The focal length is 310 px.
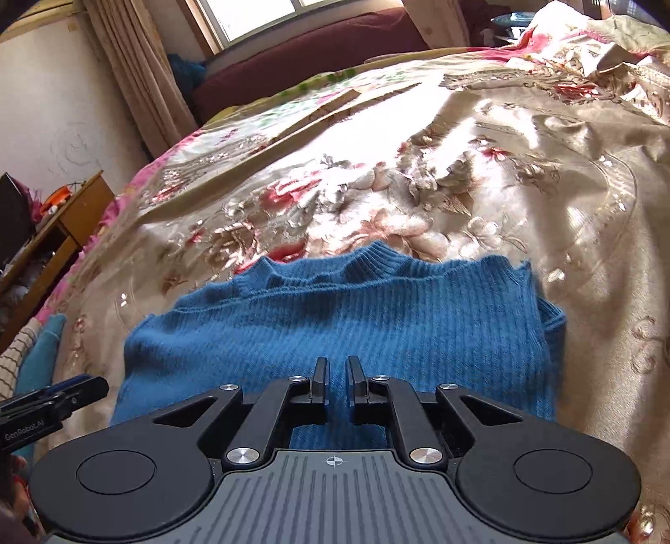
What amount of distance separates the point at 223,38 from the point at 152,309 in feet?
7.977

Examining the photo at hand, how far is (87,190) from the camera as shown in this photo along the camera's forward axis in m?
1.113

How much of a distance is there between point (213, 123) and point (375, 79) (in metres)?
0.763

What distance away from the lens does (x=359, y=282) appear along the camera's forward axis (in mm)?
235

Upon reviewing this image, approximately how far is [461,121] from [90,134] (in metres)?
2.361

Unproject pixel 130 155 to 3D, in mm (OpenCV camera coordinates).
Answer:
(-1574, -1026, 1859)

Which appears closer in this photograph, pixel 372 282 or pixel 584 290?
pixel 584 290

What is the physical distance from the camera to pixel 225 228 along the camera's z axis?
0.408m

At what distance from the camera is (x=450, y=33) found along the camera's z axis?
1243 mm

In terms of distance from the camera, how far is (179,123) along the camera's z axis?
1854 millimetres

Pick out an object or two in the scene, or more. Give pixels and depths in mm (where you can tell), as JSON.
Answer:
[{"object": "striped cloth", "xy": [13, 359]}, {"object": "sweater", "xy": [356, 309], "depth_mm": 218}]

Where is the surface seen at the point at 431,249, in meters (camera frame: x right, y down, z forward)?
(0.079, -0.033, 0.249)

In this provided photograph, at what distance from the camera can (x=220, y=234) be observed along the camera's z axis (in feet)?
1.313

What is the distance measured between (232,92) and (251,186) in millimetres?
1852

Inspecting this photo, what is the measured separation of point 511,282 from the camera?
0.584 ft

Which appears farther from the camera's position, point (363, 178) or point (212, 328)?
point (363, 178)

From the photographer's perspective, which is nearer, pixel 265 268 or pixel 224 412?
pixel 224 412

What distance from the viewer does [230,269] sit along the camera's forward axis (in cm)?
33.3
